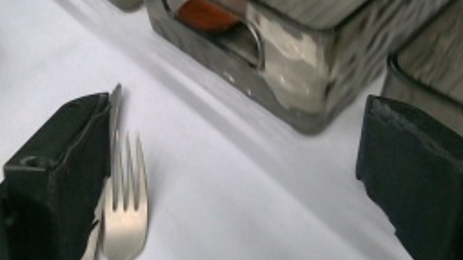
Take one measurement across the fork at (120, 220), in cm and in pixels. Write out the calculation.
True size ≈ 2.3 cm
Edges: (105, 219), (148, 222)
Size in pixels = √((148 − 105)² + (222 − 219)²) = 43 px
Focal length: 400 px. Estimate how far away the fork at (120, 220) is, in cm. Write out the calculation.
Distance = focal length × true size / size in pixels = 400 × 2.3 / 43 = 21.4 cm
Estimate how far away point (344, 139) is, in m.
0.210
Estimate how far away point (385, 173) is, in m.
0.088
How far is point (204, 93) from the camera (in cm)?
24.6
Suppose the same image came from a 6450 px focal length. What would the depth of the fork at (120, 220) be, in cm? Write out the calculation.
Distance = focal length × true size / size in pixels = 6450 × 2.3 / 43 = 345.0 cm
